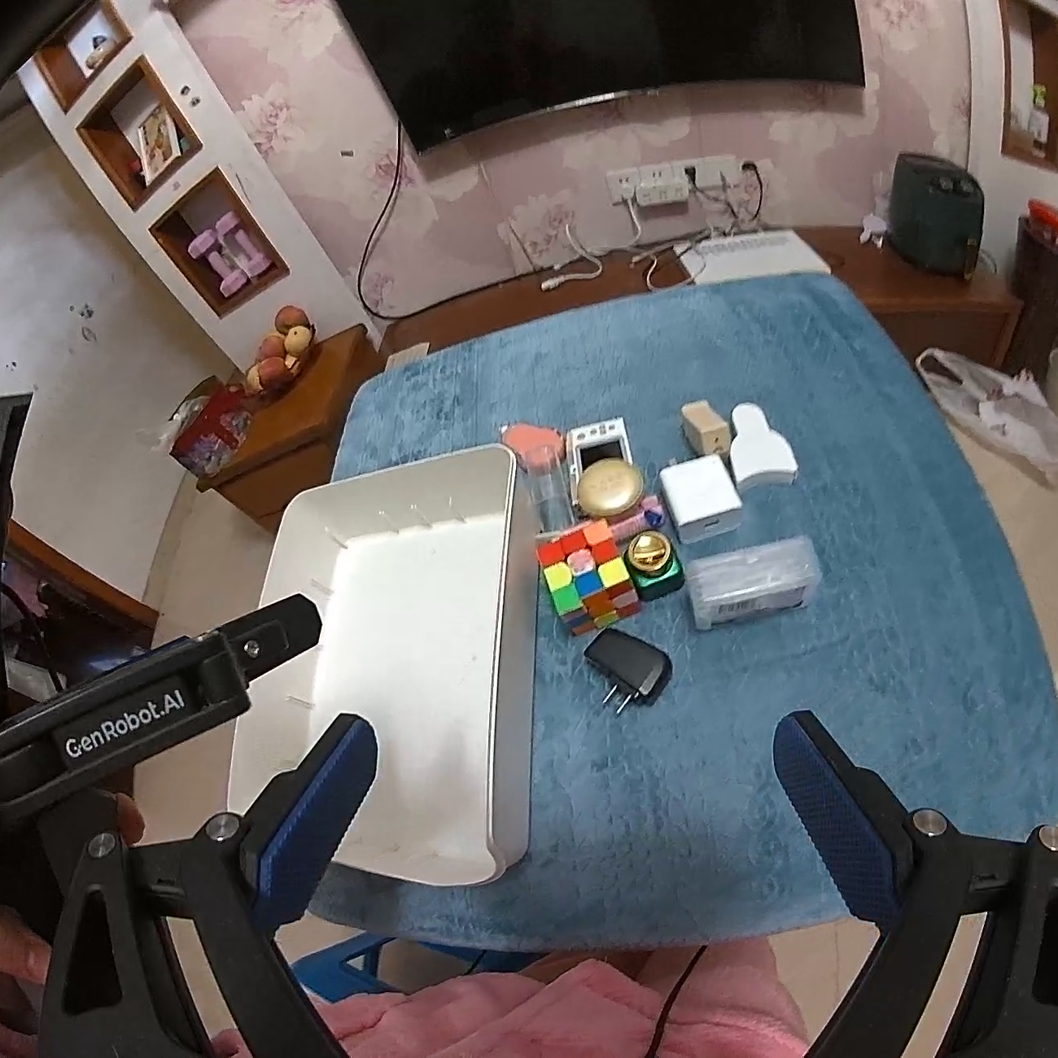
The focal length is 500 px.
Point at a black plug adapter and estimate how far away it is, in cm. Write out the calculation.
Pixel: (627, 662)
Opposite edges: (614, 628), (646, 704)
Size in the image = √((646 - 614)² + (704 - 628)²) = 82 px
True size ≈ 5.9 cm
Depth = focal length · true size / size in the image = 500 · 5.9 / 82 = 36.0 cm
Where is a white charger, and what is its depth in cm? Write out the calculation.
Pixel: (701, 497)
Opposite edges: (689, 461), (715, 535)
Size in the image = √((715 - 689)² + (535 - 461)²) = 78 px
True size ≈ 6.3 cm
Depth = focal length · true size / size in the image = 500 · 6.3 / 78 = 40.4 cm
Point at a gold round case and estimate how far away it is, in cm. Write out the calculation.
Pixel: (609, 487)
Opposite edges: (577, 498), (642, 478)
Size in the image = √((642 - 577)² + (498 - 478)²) = 68 px
True size ≈ 5.3 cm
Depth = focal length · true size / size in the image = 500 · 5.3 / 68 = 39.0 cm
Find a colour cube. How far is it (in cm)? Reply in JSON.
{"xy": [589, 583], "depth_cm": 34.5}
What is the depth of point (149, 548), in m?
1.593
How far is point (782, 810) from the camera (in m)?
0.288
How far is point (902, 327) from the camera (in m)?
0.891
